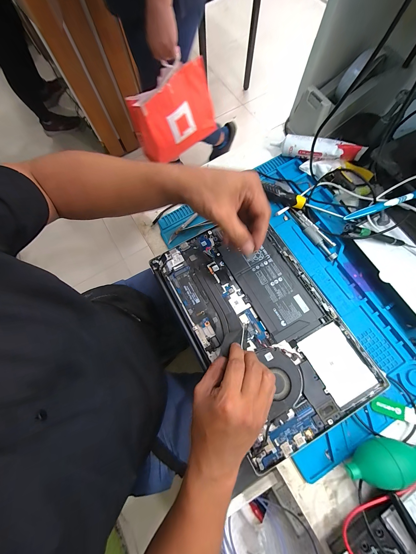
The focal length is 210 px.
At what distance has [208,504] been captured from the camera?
242mm

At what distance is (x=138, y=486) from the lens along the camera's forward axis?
40.7 centimetres

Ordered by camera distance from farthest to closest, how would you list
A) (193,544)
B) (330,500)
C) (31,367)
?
(330,500) > (193,544) > (31,367)

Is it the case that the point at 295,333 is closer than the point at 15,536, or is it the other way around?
the point at 15,536

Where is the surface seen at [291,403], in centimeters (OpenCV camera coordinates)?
(11.9, 18.2, 30.7)

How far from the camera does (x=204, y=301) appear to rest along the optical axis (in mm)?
356

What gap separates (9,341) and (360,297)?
18.42 inches

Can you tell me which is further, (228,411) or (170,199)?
(170,199)

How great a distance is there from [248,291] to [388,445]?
0.271 meters

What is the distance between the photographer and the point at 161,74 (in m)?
0.632

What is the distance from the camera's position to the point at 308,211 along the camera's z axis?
40.4cm

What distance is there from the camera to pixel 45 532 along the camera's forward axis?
0.540ft

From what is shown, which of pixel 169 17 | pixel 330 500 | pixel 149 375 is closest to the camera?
pixel 330 500

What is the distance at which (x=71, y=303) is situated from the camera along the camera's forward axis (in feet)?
0.935

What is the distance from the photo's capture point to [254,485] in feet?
1.049

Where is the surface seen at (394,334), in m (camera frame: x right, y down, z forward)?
(0.298, 0.093, 0.343)

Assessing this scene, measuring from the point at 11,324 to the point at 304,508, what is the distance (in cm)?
42.5

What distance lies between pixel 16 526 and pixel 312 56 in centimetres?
67.3

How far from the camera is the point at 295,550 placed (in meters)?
0.334

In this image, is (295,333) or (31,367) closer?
(31,367)

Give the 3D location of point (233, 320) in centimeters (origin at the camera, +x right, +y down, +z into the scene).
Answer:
(4.1, 6.9, 34.0)

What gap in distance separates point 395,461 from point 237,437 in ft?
0.696

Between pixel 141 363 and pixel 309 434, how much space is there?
0.285 meters
